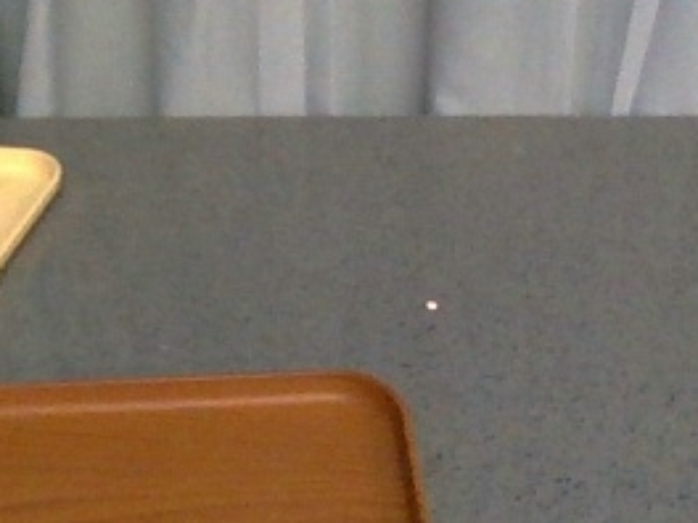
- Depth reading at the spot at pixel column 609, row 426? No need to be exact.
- ~461 millimeters.
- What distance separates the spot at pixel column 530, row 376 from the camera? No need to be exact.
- ~488 millimeters.
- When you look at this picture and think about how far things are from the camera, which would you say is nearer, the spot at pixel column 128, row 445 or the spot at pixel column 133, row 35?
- The spot at pixel column 128, row 445.
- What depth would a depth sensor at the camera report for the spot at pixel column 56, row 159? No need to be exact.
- ~637 millimeters.
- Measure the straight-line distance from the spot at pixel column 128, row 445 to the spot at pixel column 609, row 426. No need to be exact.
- ~208 millimeters.
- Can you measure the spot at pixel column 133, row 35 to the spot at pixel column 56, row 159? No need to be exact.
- ~111 millimeters.
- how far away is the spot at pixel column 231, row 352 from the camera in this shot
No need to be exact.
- ~500 millimeters.
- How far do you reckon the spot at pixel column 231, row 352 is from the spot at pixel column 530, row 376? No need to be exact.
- ~140 millimeters.
